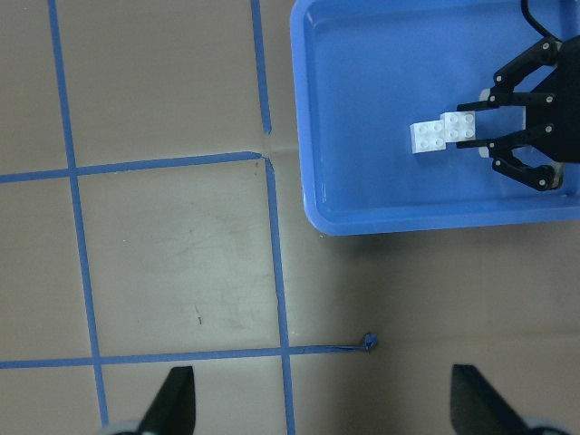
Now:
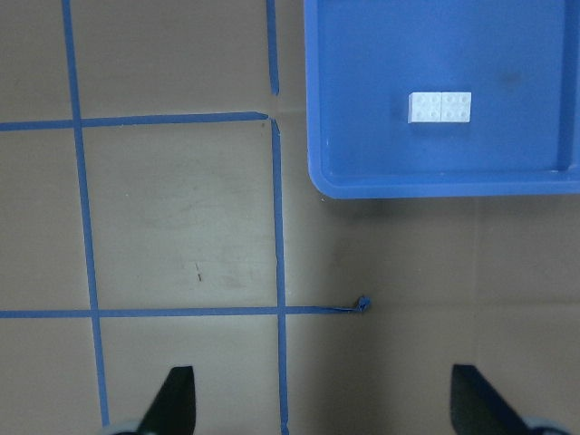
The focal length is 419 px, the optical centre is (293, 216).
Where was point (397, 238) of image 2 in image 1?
[400, 272]
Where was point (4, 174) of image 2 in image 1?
[4, 225]
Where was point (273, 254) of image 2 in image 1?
[273, 294]
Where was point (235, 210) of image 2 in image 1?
[232, 251]
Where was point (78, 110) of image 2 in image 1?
[73, 159]
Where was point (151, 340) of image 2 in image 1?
[154, 386]
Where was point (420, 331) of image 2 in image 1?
[431, 368]
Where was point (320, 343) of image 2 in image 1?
[327, 383]
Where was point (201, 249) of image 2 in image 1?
[200, 292]
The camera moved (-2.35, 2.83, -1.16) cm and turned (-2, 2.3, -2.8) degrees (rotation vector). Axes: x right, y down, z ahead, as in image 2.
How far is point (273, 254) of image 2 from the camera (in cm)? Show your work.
Same point in image 1: (273, 294)
Lens distortion: small
Without the rotation = (273, 294) rotated by (2, -2.3, 2.8) degrees = (253, 278)
Disparity in y = 278 - 254 = 24 px
Pixels from centre = 278 - 216 = 62 px
Depth = (focal length * move down - pixels from centre * move ahead) / disparity = (419 * 2.83 - 62 * (-1.16)) / 24 = (1185.77 - (-71.92)) / 24 = 1257.69 / 24 = 52.4 cm
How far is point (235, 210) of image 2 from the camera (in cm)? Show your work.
Same point in image 1: (232, 251)
Lens distortion: small
Without the rotation = (232, 251) rotated by (2, -2.3, 2.8) degrees = (214, 233)
Disparity in y = 233 - 210 = 23 px
Pixels from centre = 233 - 216 = 17 px
Depth = (focal length * move down - pixels from centre * move ahead) / disparity = (419 * 2.83 - 17 * (-1.16)) / 23 = (1185.77 - (-19.72)) / 23 = 1205.49 / 23 = 52.4 cm
